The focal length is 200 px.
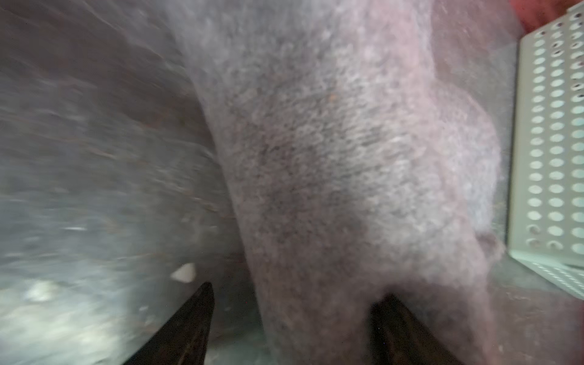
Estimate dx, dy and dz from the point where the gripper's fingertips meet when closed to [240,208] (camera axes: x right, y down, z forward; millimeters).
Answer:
(-25, -37, 9)

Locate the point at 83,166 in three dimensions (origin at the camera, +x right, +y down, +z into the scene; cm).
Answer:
(-8.6, -0.5, 8.5)

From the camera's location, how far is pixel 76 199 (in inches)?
3.29

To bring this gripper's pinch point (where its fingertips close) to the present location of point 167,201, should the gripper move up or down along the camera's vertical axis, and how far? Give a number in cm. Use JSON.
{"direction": "up", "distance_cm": 4.1}

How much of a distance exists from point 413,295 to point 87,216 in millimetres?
136

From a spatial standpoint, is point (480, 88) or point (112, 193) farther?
point (480, 88)

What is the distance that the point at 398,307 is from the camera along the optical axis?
0.08 metres

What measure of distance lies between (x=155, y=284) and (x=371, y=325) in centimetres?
9.5

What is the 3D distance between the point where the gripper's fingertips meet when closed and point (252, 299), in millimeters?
27

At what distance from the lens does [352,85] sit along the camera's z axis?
7.7 centimetres

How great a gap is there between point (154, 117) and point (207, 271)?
74 millimetres

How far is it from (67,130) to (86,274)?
0.181ft

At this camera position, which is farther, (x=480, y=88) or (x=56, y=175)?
(x=480, y=88)

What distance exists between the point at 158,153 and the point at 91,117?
28 mm

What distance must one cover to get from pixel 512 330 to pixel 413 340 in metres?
0.29

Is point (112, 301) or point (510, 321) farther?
point (510, 321)

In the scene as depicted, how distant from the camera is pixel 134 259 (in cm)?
9.0

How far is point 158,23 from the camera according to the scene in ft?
0.33

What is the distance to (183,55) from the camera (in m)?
0.10

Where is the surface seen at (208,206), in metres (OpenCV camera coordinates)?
(-0.041, 0.012, 0.105)

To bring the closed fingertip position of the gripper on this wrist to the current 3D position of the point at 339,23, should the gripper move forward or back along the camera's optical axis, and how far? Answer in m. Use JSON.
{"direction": "back", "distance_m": 0.021}

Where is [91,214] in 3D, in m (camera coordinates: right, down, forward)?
(-0.082, 0.013, 0.085)

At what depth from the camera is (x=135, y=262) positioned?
9.0cm

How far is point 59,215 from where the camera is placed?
3.19 inches

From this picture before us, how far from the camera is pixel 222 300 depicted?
10.4 centimetres
